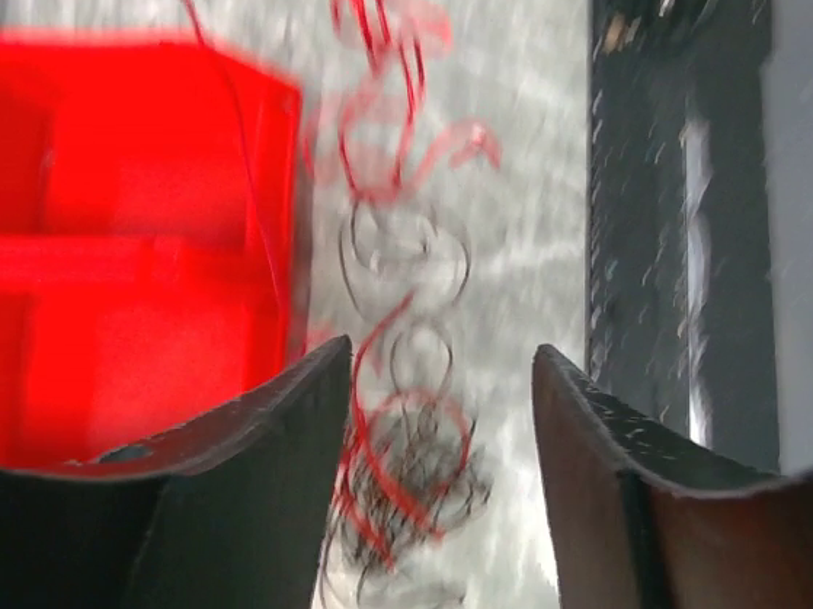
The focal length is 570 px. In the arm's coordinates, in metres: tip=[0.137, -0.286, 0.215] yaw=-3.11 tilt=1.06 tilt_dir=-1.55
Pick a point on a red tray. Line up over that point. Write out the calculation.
Red tray: pixel (140, 316)
Going straight down, the gripper lands at: (448, 376)
Offset right in the picture ≈ -0.189 m
Offset up in the picture ≈ 0.034 m
Picture right, in the arm's axes = (cos(yaw), sin(yaw)) = (cos(-3.11), sin(-3.11)) = (-1.000, -0.032)
Picture up, in the arm's axes = (-sin(yaw), cos(yaw)) = (0.032, -1.000)
Move = offset right * picture right + offset up * picture up = -0.189 * (-1.000, -0.032) + 0.034 * (0.032, -1.000) = (0.190, -0.028) m
New position = tip + move = (0.137, -0.286) + (0.190, -0.028) = (0.327, -0.314) m
Length of the move = sqrt(0.190^2 + (-0.028)^2) = 0.192 m
Lined up before moving (within 0.02 m)? 0.192 >= 0.02, so no
